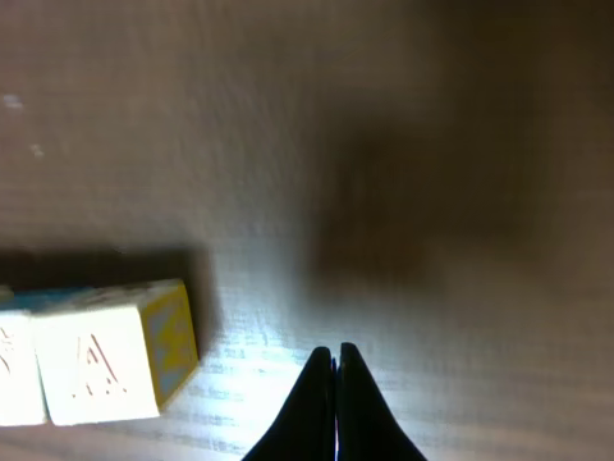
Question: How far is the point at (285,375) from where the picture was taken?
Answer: 135 millimeters.

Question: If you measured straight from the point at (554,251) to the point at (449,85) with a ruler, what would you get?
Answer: 60 millimeters.

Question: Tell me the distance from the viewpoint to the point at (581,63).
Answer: 117 millimeters.

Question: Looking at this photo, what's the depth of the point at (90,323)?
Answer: 110 millimeters.

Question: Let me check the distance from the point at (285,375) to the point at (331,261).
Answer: 40 millimeters.

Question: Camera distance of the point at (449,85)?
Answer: 122 millimeters.

